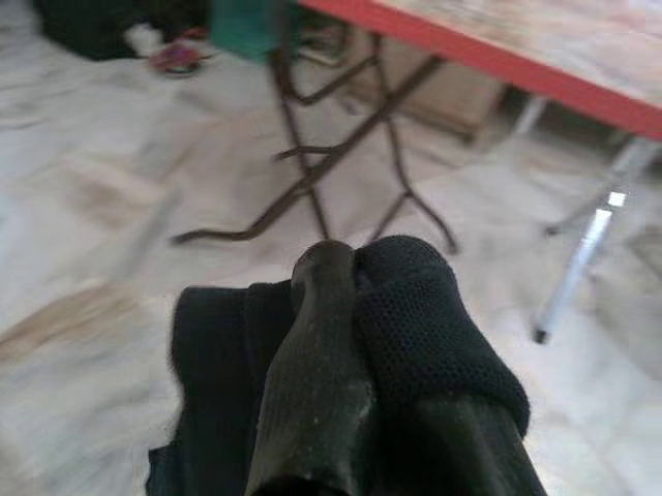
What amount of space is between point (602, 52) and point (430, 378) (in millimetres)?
252

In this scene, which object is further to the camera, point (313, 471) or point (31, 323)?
point (31, 323)

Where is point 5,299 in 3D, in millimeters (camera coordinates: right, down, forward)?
(-663, 104, 821)

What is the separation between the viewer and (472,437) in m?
0.062

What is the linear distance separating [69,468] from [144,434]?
0.370 feet

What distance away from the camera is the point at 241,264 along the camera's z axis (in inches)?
37.63

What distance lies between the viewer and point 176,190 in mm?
1076

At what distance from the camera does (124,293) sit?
2.839 ft

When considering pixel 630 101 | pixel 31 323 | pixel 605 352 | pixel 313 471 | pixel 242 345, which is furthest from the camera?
pixel 605 352

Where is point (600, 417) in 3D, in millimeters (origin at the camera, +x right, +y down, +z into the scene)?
(575, 368, 886)

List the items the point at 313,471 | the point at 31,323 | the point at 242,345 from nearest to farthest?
1. the point at 313,471
2. the point at 242,345
3. the point at 31,323

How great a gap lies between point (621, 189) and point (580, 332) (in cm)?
36.6

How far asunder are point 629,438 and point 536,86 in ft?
3.174

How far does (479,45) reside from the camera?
21.7cm

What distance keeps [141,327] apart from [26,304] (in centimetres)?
23.5

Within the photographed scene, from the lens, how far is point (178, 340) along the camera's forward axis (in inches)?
4.57

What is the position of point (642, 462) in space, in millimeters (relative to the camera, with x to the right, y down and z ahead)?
(634, 442, 845)

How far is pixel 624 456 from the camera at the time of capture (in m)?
0.845

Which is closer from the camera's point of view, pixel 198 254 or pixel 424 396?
pixel 424 396

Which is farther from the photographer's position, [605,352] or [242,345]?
[605,352]

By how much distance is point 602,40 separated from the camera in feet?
0.784

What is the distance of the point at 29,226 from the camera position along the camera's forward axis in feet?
3.018

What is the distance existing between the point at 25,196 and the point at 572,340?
1.359m
